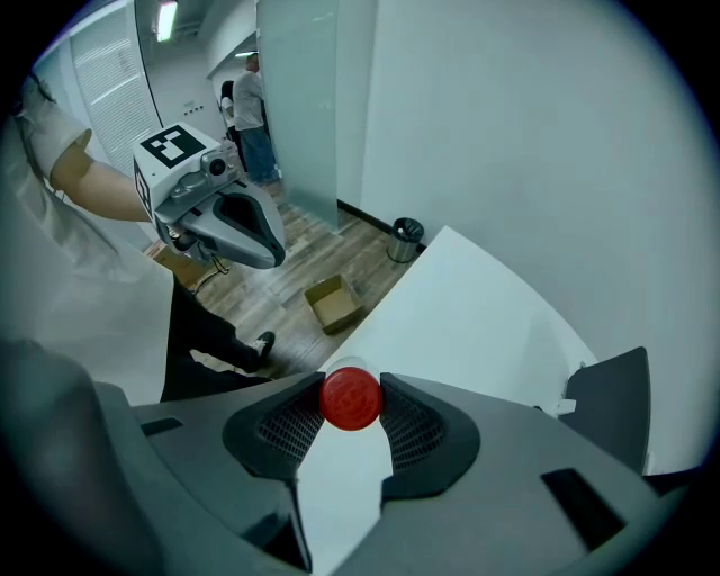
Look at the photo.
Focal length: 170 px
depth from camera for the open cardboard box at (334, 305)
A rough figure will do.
118 centimetres
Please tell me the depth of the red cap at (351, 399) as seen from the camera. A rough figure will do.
9 centimetres
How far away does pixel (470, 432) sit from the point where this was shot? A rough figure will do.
4 centimetres
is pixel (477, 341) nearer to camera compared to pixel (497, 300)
yes
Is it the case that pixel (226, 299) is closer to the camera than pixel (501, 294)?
no
